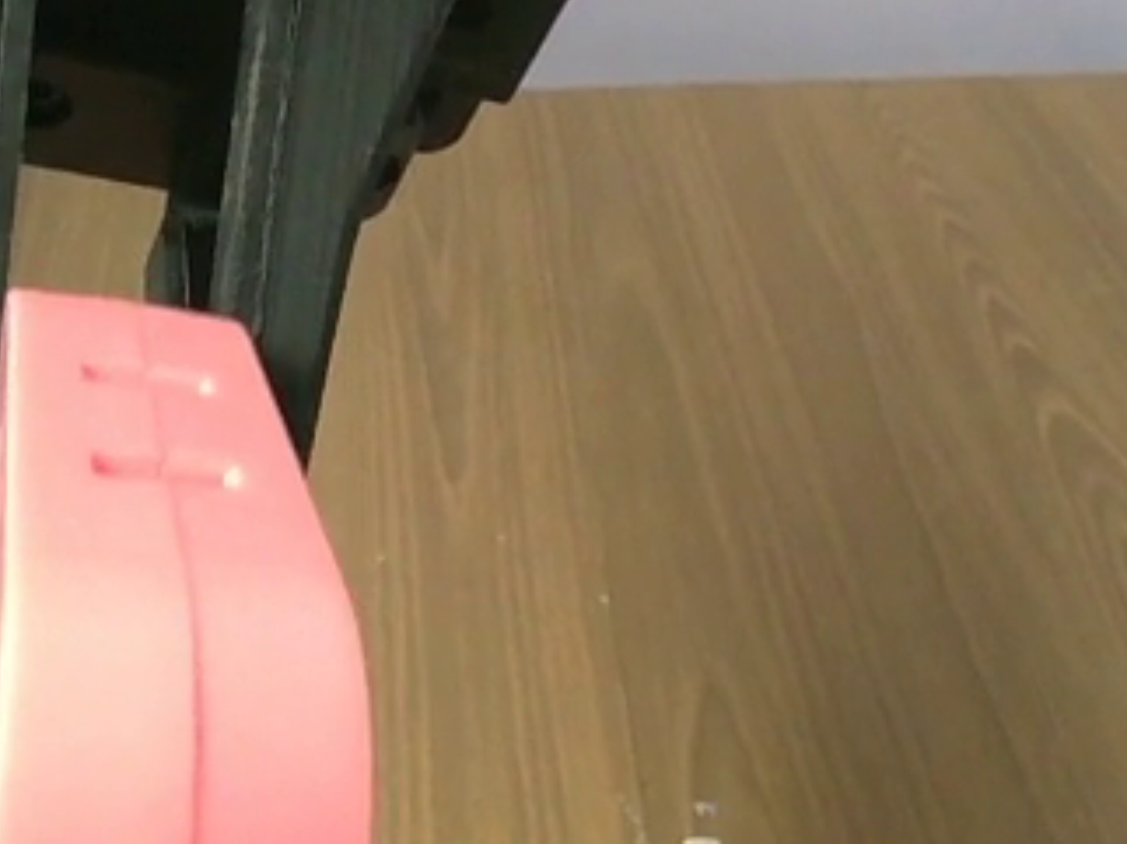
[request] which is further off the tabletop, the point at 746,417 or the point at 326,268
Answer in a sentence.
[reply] It's the point at 326,268.
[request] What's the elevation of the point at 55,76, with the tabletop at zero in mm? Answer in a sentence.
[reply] It's 233 millimeters up.
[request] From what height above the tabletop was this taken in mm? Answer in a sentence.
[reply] The camera is at 311 millimeters.
